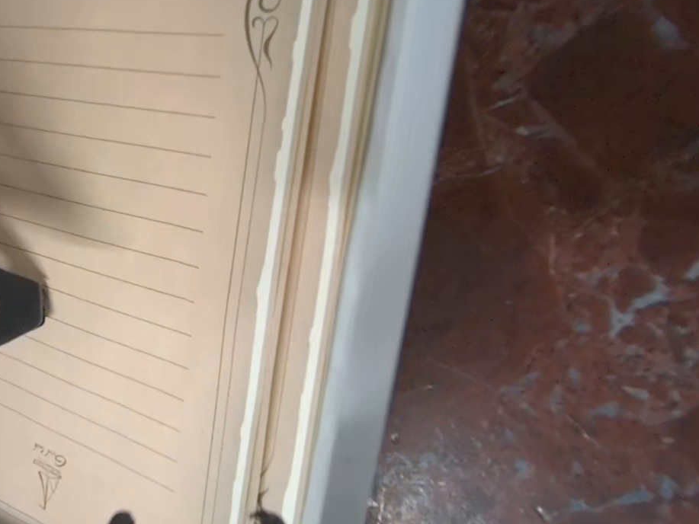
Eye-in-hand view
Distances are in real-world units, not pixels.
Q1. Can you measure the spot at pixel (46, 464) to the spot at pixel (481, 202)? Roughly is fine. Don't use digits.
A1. twenty centimetres

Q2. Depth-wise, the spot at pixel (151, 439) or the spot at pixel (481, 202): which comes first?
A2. the spot at pixel (481, 202)

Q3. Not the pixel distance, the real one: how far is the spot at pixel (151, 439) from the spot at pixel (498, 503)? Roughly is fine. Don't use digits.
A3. twelve centimetres

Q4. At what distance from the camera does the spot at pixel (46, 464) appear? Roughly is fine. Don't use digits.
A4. twenty centimetres

